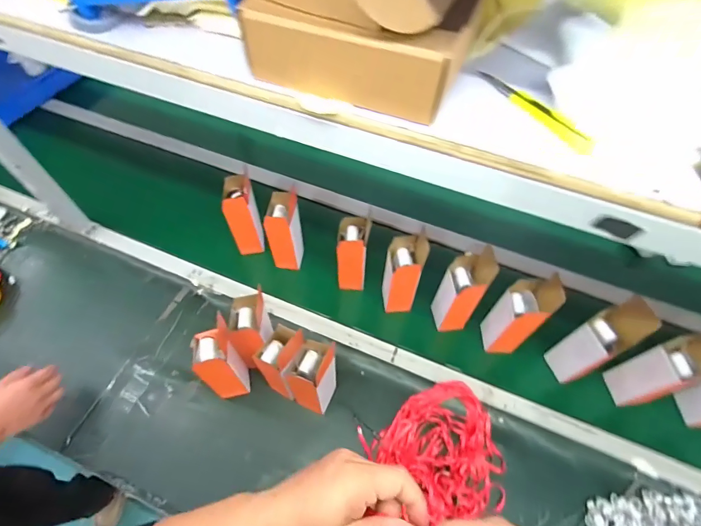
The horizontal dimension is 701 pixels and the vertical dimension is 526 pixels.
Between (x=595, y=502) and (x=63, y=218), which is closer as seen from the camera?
(x=595, y=502)

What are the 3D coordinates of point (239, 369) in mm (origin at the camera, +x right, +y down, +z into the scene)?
(-224, 216, 775)

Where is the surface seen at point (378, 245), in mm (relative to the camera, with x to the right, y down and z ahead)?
(70, -43, 964)

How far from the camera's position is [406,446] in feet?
2.340

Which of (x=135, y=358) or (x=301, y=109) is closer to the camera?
(x=301, y=109)

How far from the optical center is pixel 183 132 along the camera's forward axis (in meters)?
1.530

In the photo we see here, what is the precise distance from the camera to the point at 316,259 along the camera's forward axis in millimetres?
1061

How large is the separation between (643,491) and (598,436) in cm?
10.3

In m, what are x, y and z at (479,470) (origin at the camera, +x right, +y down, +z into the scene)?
(0.234, 0.376, 0.696)

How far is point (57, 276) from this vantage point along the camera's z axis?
0.927 metres

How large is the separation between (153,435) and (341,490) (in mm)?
587

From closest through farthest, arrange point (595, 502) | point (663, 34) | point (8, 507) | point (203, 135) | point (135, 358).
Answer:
point (663, 34), point (595, 502), point (135, 358), point (8, 507), point (203, 135)

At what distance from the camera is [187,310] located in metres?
0.873

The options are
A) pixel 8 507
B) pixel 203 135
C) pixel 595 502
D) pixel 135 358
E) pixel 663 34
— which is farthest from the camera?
pixel 203 135

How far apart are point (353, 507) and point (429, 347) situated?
0.669 meters

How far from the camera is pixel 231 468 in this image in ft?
2.382

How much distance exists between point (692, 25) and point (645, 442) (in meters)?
0.879

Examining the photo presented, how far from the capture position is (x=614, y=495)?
0.683m

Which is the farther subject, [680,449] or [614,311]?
[680,449]

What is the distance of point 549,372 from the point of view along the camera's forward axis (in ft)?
2.739

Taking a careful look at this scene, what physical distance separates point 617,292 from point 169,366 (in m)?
0.974

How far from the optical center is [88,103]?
53.68 inches

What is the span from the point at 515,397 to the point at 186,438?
654 millimetres
